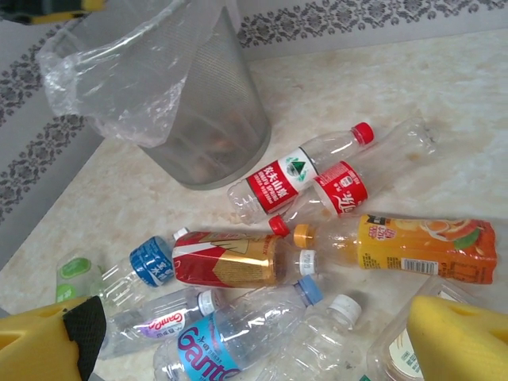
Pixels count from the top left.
Q1. Does a 20 mm opening suffice to grasp the orange-label bottle at (456, 249) across its width?
A1. no

Q2. How much distance lies between the orange-label bottle at (456, 249) and the blue-labelled bottle at (223, 344), point to point?
A2. about 246 mm

